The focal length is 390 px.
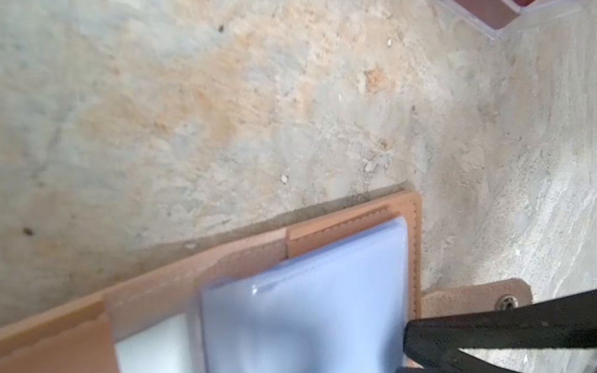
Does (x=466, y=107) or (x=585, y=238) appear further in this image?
(x=585, y=238)

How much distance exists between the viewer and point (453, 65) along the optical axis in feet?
0.464

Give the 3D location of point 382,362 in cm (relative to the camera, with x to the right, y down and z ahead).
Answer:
(2.8, 5.4, 12.2)

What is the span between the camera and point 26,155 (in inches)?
2.63

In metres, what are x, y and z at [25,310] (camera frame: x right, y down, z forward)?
(-0.047, 0.020, 0.069)

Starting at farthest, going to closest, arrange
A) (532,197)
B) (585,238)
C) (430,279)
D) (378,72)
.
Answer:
(585,238) → (532,197) → (430,279) → (378,72)

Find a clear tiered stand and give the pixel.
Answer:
[549,7]

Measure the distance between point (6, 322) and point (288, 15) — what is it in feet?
0.267

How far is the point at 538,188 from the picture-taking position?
0.690 feet

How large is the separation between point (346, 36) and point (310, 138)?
2.8cm

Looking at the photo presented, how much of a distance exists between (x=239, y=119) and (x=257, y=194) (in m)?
0.017

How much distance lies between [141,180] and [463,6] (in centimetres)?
12.0

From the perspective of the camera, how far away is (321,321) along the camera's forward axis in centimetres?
10.3

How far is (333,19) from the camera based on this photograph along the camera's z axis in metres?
0.104

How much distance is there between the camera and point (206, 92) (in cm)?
8.5

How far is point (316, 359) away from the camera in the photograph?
0.103 m

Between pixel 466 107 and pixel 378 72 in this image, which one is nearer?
pixel 378 72

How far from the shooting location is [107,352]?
0.220 ft
